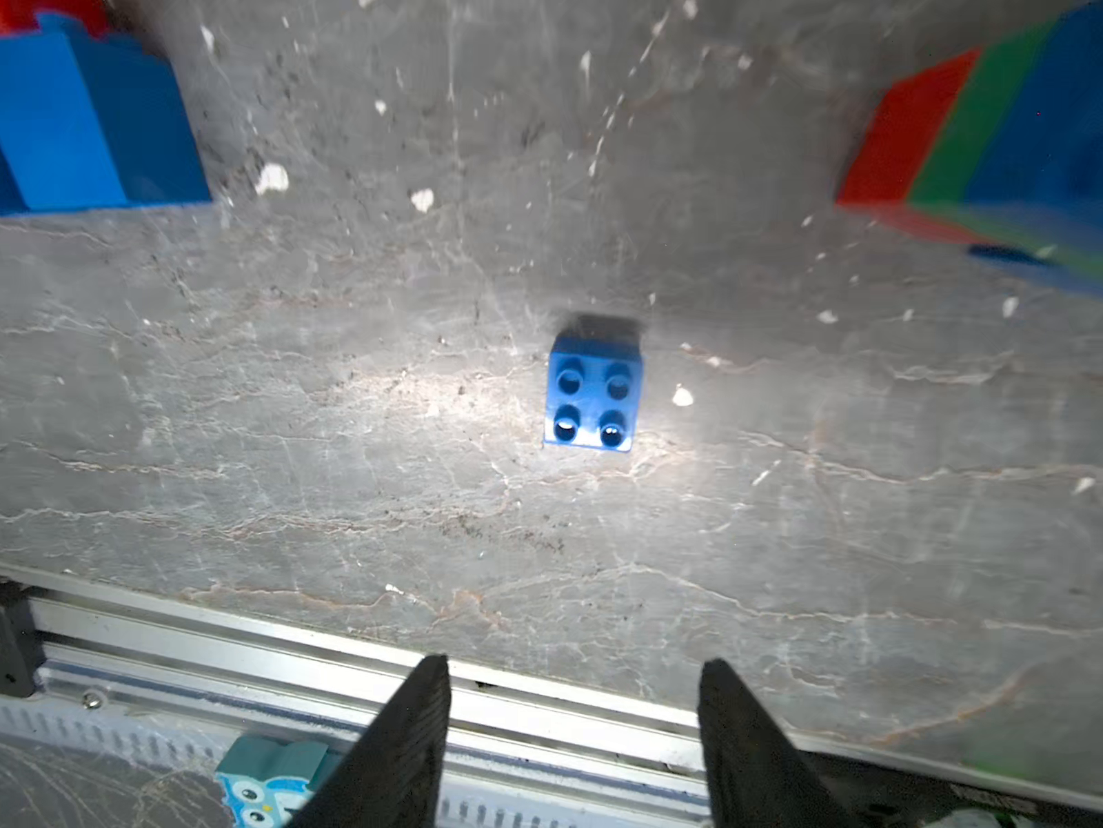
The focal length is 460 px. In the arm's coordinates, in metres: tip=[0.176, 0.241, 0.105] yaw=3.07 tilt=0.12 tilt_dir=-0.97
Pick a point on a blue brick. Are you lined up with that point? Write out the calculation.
Blue brick: at (593, 389)
Where the gripper would land: (602, 454)
Gap right in the image ≈ -0.003 m
Gap up in the image ≈ 0.032 m
Image right, in the arm's axes = (cos(yaw), sin(yaw)) = (cos(3.07), sin(3.07)) = (-0.997, 0.072)
Image up, in the arm's axes = (-sin(yaw), cos(yaw)) = (-0.072, -0.997)
Move = gap right × image right + gap up × image up = -0.003 × (-0.997, 0.072) + 0.032 × (-0.072, -0.997) = (0.001, -0.032) m
Target = tip + move = (0.176, 0.241) + (0.001, -0.032) = (0.177, 0.209) m
Distance to move = √(0.001² + (-0.032)²) = 0.032 m
Lined up (within 0.02 m)? 0.032 ≥ 0.02, so no
